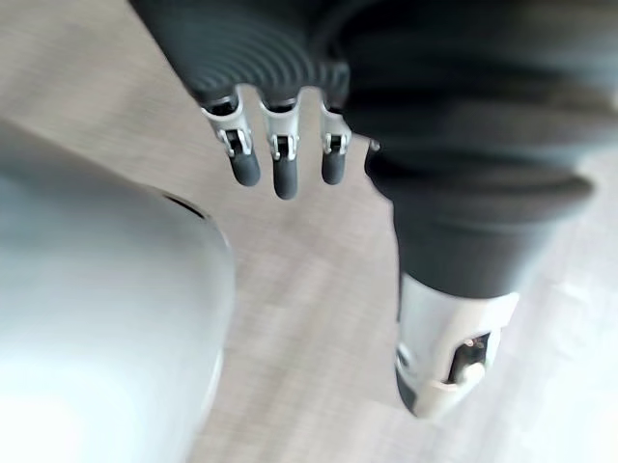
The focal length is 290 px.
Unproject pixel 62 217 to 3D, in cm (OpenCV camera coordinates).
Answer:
(-12.2, -1.0, 14.0)

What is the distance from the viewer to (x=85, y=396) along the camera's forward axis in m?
0.127

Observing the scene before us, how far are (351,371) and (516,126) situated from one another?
731 mm

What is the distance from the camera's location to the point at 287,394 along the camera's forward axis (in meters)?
0.621

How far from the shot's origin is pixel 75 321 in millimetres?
128

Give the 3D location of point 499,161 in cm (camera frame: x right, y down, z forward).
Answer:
(3.8, -1.6, 6.0)

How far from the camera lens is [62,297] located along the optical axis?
0.413ft

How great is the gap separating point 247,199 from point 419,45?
57.9 cm

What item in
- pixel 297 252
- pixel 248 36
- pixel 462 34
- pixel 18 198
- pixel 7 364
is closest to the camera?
pixel 462 34

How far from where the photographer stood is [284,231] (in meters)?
0.638

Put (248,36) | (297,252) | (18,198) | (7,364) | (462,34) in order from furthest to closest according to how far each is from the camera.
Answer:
(297,252) → (18,198) → (7,364) → (248,36) → (462,34)

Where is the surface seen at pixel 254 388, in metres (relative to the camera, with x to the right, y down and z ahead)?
(-0.126, 0.302, 0.586)

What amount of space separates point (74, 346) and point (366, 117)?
0.150 meters

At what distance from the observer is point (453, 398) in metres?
0.084

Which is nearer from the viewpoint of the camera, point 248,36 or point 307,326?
point 248,36

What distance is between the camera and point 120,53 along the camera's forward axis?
0.508m

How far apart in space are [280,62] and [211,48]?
0.019 metres

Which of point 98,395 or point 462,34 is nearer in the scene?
point 462,34

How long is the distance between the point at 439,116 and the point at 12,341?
0.538 feet

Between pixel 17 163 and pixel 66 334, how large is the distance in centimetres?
9.3

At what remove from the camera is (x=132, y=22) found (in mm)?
520

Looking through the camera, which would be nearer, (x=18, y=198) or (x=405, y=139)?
(x=405, y=139)

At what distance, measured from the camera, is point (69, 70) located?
1.539 feet
